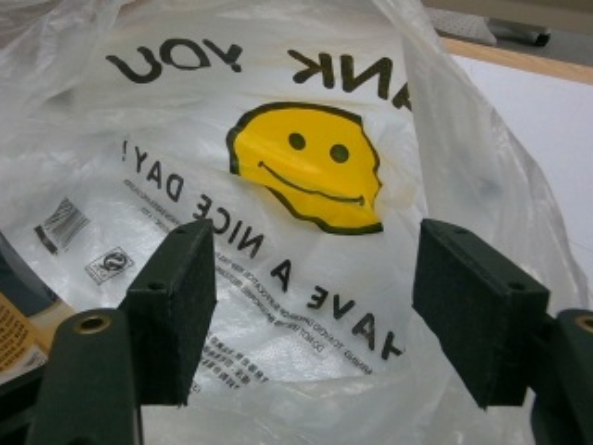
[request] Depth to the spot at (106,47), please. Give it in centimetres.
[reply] 20 cm
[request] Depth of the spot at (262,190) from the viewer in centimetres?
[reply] 24 cm
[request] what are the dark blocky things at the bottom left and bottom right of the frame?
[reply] the gripper's fingers
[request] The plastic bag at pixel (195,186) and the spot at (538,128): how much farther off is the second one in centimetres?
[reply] 7 cm
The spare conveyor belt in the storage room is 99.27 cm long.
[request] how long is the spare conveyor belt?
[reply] The spare conveyor belt is 99.27 cm long.
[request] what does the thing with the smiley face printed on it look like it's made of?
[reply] It looks like thin, translucent plastic.
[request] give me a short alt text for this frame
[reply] A robot gripper reaches toward a crinkled white bag with a yellow smiley and mirrored lettering.
